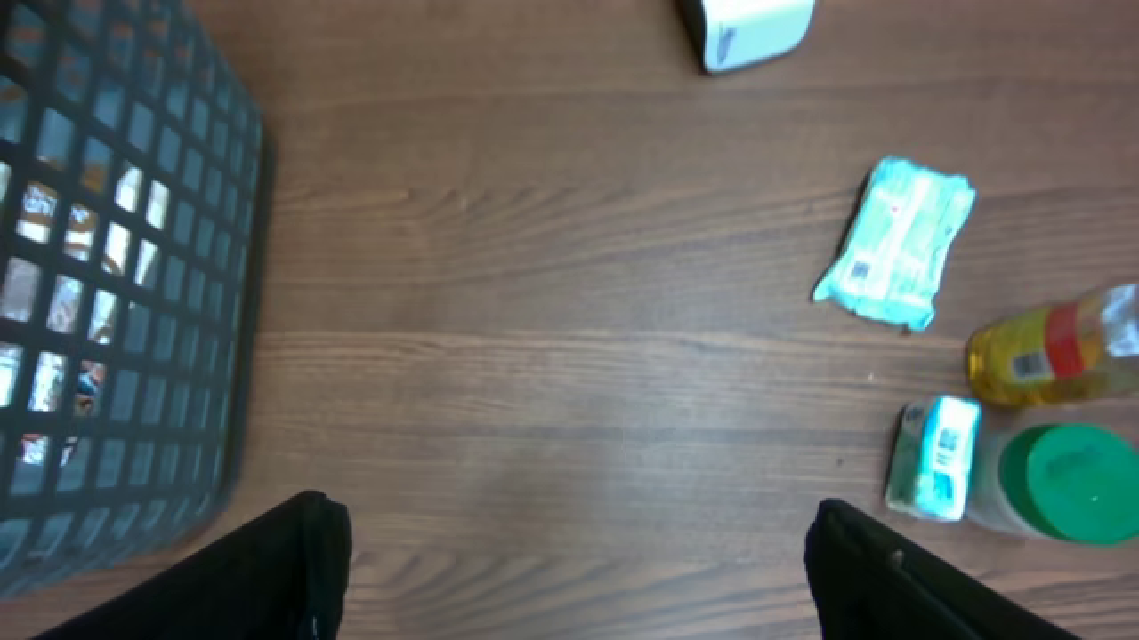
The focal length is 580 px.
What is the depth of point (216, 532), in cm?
42.0
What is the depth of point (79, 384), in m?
0.270
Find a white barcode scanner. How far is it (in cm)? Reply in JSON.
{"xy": [744, 32], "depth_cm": 45.3}
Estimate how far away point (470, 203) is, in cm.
47.5
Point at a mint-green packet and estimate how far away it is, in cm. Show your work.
Pixel: (883, 276)
Opposite edges: (869, 316), (922, 167)
Apparent size = sqrt((922 - 869)^2 + (316 - 167)^2) = 158 px
True size: about 12.0 cm
Depth = focal length * true size / apparent size = 580 * 12.0 / 158 = 44.1 cm
